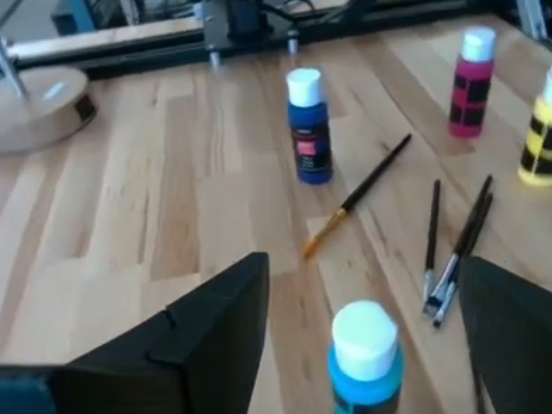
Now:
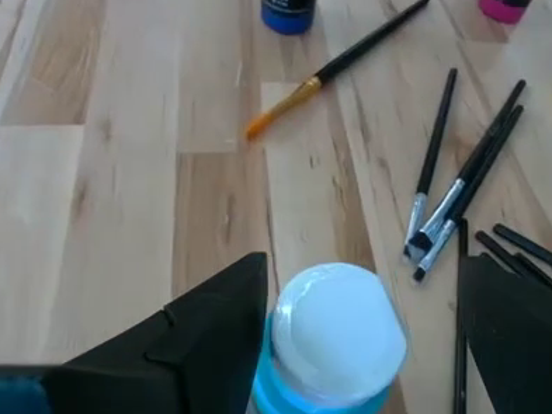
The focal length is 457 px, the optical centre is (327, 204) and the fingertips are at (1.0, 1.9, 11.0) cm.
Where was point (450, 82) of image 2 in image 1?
[436, 189]
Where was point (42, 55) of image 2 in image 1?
[166, 234]
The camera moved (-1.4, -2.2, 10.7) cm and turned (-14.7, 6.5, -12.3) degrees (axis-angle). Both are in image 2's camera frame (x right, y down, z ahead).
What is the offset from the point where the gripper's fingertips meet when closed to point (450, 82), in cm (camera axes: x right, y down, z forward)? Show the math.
Same point in image 1: (436, 189)
Lens distortion: small
Without the rotation = (436, 189) rotated by (14.7, -6.5, 12.3) degrees = (399, 89)
Parallax in x = 399 - 450 = -51 px
Pixels from centre = 399 - 327 = 72 px
Depth = (focal length * move right - pixels from centre * move ahead) / parallax = (457 * (-1.4) - 72 * 10.7) / (-51) = (-639.8 - 770.4) / (-51) = -1410.2 / (-51) = 27.7 cm
Right of the camera = (x - centre x) * depth / focal length = (450 - 327) * 27.7 / 457 = 7.5 cm
Down from the camera = (y - centre y) * depth / focal length = (82 - 204) * 27.7 / 457 = -7.4 cm
Offset = (right, down, depth) - fingertips = (7.5, -7.4, 27.7) - (1.0, 1.9, 11.0) = (6.5, -9.3, 16.7) cm
Between the fingers? no
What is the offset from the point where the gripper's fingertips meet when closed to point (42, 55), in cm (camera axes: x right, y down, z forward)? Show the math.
Same point in image 1: (166, 234)
Lens distortion: small
Without the rotation = (166, 234) rotated by (14.7, -6.5, 12.3) degrees = (110, 71)
Parallax in x = 110 - 42 = 68 px
Pixels from centre = 110 - 327 = -217 px
Depth = (focal length * move right - pixels from centre * move ahead) / parallax = (457 * (-1.4) - (-217) * 10.7) / 68 = (-639.8 - (-2321.9)) / 68 = 1682.1 / 68 = 24.7 cm
Right of the camera ~ -15.6 cm
Down from the camera ~ -8.2 cm
Offset = (right, down, depth) - fingertips = (-15.6, -8.2, 24.7) - (1.0, 1.9, 11.0) = (-16.6, -10.1, 13.7) cm
Between the fingers? no
